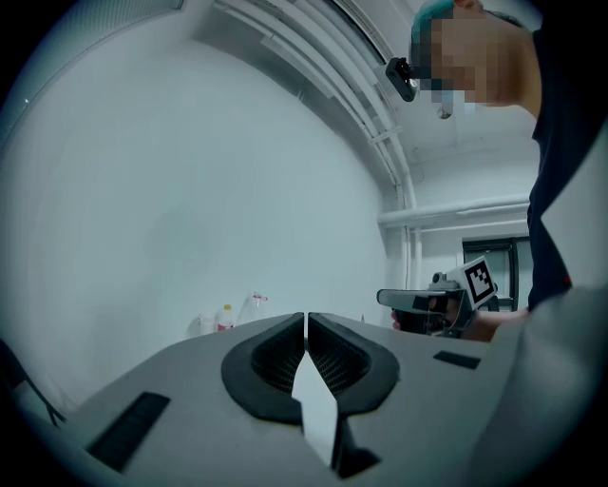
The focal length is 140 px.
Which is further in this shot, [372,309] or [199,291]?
[372,309]

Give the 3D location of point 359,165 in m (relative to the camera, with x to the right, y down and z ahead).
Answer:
(0.734, -1.054, 1.713)

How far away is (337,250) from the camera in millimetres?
1178

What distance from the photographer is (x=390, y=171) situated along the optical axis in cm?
188.4

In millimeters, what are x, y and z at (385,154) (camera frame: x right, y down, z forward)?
(1088, -1206, 1608)

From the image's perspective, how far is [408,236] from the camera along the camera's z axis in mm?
1901

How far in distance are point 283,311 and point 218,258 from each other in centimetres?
46.0

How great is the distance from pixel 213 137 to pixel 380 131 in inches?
69.95

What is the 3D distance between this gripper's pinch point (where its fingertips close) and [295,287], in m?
0.770

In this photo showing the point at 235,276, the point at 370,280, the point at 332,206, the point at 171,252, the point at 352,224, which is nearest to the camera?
the point at 171,252

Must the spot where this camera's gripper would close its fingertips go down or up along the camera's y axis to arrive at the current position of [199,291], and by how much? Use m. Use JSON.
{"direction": "down", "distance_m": 0.144}

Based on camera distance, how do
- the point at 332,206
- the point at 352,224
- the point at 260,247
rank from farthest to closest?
the point at 352,224 → the point at 332,206 → the point at 260,247

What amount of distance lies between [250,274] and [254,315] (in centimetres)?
19.4

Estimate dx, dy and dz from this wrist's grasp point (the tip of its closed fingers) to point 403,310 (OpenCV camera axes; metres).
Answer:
(0.149, 0.054, 0.081)

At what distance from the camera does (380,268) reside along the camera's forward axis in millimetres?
1936

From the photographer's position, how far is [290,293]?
2.679 feet

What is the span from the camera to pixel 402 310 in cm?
20.2

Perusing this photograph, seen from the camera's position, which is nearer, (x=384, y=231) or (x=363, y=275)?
(x=363, y=275)

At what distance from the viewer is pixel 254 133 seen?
2.301 ft

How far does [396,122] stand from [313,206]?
1577mm

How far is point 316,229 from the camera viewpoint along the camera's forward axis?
3.323ft

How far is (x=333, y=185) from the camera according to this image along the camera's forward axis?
122.1 cm

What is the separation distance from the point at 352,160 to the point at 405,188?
3.735 feet

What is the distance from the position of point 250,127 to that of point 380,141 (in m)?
1.569

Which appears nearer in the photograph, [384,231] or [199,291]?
[199,291]

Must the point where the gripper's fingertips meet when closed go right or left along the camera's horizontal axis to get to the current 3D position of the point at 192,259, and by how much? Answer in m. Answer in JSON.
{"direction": "left", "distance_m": 0.461}

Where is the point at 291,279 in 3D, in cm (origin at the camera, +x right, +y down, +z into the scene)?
(-8.1, 21.1, 82.9)
